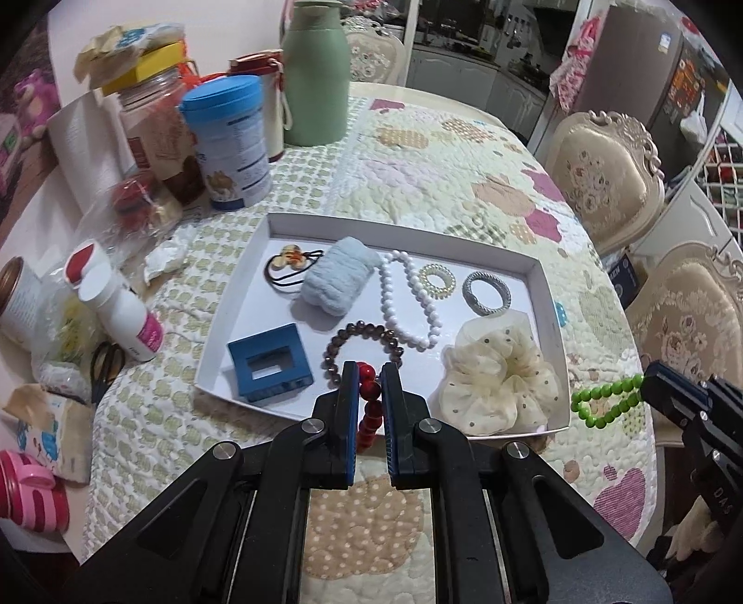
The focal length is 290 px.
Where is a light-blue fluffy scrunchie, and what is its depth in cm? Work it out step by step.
Location: (336, 279)
Edges: (317, 261), (361, 290)
Apparent span = √((361 − 317)² + (290 − 261)²) = 53 px
Physical span ≈ 5.0 cm
Depth = focal length × physical span / apparent span = 290 × 5.0 / 53 = 27.4 cm
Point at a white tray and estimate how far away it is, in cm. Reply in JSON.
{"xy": [251, 307], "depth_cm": 27.7}
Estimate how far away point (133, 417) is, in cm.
18.7
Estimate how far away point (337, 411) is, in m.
0.088
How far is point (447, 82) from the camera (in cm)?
242.5
